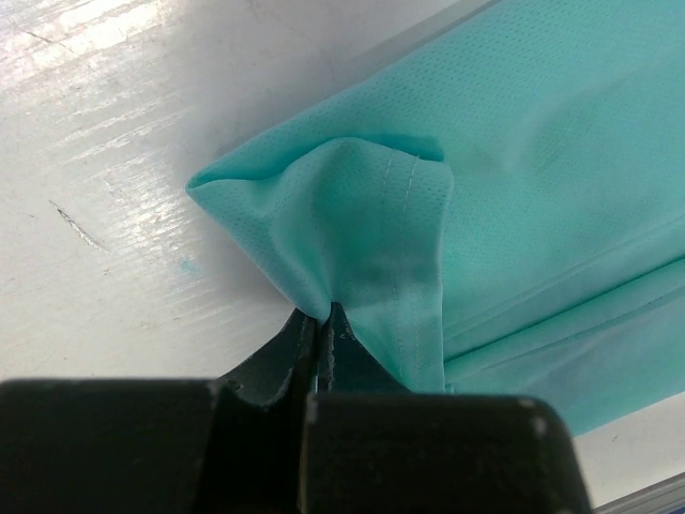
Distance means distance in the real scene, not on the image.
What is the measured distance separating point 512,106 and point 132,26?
0.339ft

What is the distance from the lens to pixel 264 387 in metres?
0.074

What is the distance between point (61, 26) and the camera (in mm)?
93

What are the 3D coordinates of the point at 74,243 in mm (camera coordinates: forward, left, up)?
(122, 78, 5)

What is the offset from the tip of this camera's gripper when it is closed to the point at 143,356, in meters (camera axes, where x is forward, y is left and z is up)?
(0.002, 0.066, -0.017)

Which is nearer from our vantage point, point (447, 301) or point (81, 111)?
point (81, 111)

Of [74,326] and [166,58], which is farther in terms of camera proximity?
[74,326]

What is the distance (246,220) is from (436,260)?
67 mm

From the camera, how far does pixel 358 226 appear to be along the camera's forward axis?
0.135 metres

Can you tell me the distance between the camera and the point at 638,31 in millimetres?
120

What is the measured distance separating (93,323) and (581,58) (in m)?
0.174

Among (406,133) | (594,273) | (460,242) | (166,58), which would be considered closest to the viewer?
(166,58)

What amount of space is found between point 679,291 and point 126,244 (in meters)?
0.226

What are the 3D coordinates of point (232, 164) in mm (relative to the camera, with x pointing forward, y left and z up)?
(116, 30, 26)

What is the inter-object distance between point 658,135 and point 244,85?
14.0 cm

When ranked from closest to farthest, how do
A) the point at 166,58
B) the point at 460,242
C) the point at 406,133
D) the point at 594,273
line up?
the point at 166,58 → the point at 406,133 → the point at 460,242 → the point at 594,273

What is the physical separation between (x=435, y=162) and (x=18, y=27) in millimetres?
108

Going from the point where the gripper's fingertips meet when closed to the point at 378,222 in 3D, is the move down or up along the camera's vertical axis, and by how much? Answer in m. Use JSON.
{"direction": "up", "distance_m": 0.030}

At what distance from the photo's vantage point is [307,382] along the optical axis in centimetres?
7.9

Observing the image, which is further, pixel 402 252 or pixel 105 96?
pixel 402 252

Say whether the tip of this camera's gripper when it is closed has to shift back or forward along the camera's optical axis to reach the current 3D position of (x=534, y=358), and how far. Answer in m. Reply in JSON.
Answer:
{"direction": "forward", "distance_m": 0.043}

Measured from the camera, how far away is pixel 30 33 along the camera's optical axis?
0.093 meters

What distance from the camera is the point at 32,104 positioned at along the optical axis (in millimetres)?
100

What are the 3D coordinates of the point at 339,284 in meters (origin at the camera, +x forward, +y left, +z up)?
(0.147, 0.000, -0.009)

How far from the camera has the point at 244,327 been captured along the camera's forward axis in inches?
6.06

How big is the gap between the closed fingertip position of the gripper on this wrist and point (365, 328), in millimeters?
20

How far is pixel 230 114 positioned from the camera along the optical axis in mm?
112
